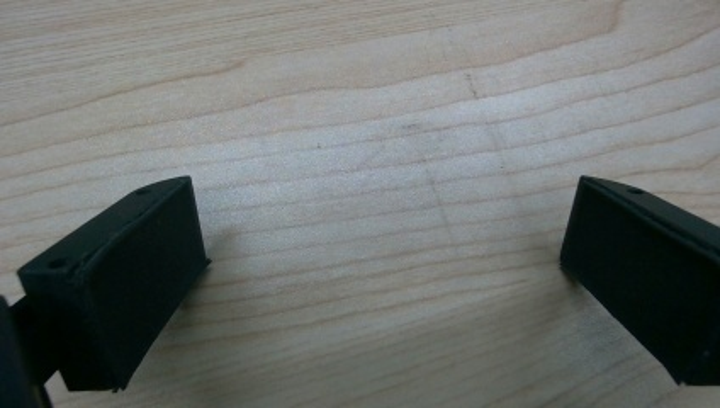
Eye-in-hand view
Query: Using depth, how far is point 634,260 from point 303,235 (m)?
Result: ~0.074 m
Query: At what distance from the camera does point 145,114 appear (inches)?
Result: ~4.4 in
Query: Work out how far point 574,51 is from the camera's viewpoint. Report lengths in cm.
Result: ~12.5 cm
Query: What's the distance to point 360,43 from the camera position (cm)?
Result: ~12.4 cm
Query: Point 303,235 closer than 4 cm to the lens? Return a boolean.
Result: False
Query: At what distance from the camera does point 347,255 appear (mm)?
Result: ~98 mm
